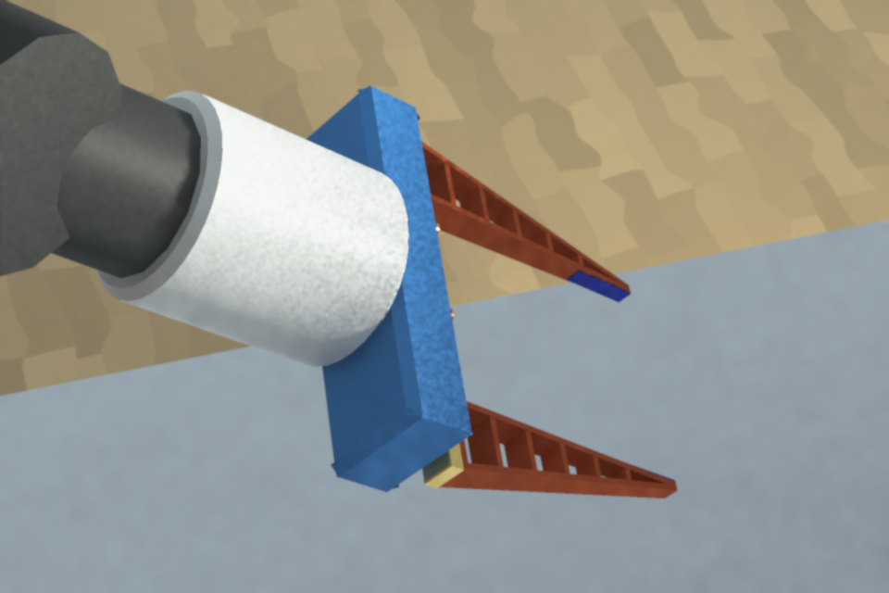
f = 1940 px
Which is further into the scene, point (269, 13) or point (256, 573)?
point (269, 13)
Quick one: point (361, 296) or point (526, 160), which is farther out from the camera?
point (526, 160)
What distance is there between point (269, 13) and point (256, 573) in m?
1.921
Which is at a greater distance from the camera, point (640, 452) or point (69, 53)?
point (640, 452)
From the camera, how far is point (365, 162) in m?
0.625
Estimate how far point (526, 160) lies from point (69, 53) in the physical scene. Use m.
2.082
